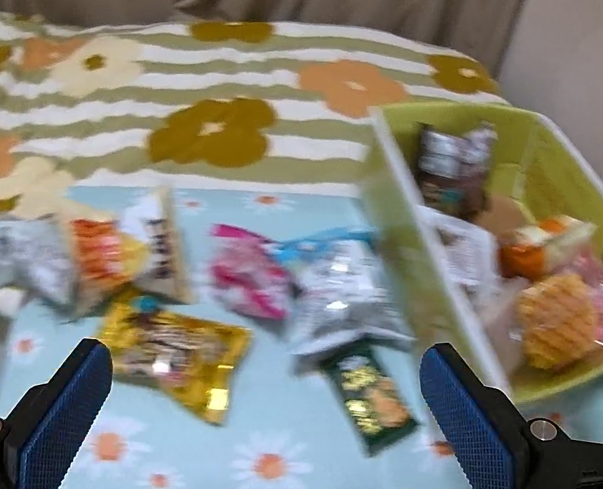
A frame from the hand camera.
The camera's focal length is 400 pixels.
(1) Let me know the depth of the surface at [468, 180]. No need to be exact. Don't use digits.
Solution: fifteen inches
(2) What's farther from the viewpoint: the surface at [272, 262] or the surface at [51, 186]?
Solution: the surface at [51, 186]
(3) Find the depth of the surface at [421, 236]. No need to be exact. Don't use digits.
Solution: twelve inches
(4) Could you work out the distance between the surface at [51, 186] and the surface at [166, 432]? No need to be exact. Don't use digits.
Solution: twenty-three inches
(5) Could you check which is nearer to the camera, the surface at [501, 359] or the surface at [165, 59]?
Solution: the surface at [501, 359]
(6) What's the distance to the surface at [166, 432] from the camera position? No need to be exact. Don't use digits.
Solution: eleven inches
